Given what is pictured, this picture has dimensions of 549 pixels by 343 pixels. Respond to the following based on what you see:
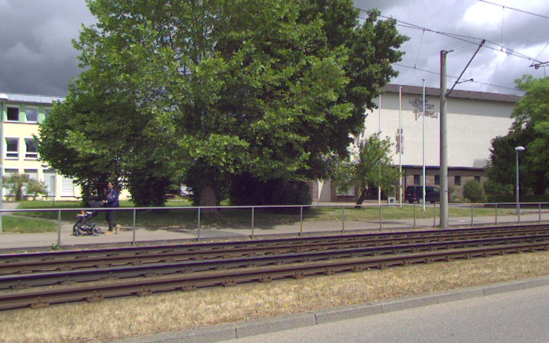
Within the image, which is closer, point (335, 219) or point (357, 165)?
point (335, 219)

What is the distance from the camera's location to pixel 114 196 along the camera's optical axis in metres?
14.9

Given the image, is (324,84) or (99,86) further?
(99,86)

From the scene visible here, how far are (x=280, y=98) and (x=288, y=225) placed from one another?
4759 millimetres

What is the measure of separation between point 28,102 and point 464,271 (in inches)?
1724

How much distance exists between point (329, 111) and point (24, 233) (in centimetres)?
1272

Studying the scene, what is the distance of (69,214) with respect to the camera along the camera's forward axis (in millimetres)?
19693

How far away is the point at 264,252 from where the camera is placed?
12068mm

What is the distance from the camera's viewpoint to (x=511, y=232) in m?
16.8

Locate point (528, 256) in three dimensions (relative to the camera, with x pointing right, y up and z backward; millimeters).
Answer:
(5397, -1761, -11065)

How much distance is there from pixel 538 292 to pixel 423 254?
165 inches

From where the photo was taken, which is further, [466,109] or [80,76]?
[466,109]

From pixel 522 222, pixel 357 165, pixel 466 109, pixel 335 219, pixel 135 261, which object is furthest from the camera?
pixel 466 109

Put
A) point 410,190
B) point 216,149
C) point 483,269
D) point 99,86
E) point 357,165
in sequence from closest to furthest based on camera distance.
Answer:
1. point 483,269
2. point 216,149
3. point 99,86
4. point 357,165
5. point 410,190

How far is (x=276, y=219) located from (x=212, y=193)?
297 cm

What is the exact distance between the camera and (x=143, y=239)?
13.2 m

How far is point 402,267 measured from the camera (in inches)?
370

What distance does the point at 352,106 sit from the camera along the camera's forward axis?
21.3 metres

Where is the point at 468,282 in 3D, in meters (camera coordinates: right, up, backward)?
(2.83, -1.56, -7.49)

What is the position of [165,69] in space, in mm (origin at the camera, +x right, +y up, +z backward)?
(-3514, 3147, -15507)

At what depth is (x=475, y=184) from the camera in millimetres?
59262

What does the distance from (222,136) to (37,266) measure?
8182 mm

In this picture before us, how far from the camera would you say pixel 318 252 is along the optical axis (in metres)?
11.5
